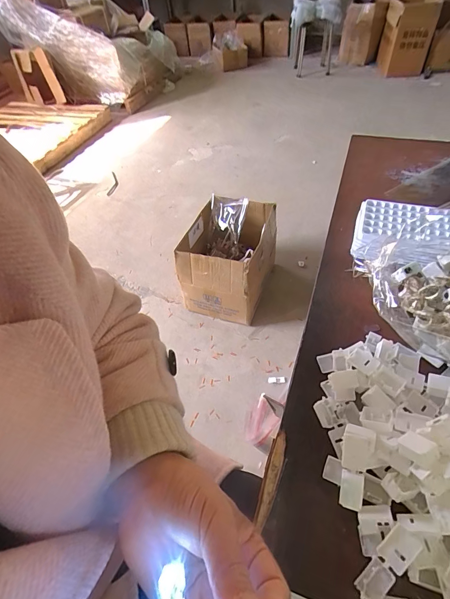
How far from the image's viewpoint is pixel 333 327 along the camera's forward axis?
1.320 ft

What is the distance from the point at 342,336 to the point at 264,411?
15.38 inches

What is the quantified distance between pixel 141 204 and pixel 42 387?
1.822 metres

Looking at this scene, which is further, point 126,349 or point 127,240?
point 127,240

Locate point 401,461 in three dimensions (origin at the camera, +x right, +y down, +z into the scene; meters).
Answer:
(0.144, 0.132, 0.270)

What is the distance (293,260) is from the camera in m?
1.550

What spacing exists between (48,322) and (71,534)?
132 mm

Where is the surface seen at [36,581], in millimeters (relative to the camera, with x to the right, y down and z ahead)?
(-94, 141, 166)

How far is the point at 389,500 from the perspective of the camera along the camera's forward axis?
265 mm

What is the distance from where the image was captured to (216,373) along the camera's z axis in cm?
117.2

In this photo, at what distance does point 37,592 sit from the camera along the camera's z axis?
16.3cm

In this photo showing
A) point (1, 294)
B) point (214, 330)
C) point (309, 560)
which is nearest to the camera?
point (1, 294)

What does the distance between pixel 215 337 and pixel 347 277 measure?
85.4cm

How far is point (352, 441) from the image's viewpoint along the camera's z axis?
282 mm

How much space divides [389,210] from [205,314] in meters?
0.914

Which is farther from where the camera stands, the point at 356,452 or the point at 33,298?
the point at 356,452

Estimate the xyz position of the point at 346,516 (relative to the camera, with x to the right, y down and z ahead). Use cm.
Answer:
(9.9, 17.8, 27.3)

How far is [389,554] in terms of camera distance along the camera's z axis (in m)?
0.243

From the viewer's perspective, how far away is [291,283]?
1430mm

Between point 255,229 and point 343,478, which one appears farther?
point 255,229

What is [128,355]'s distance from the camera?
31.2 cm

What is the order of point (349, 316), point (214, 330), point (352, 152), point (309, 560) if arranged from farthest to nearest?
point (214, 330) → point (352, 152) → point (349, 316) → point (309, 560)
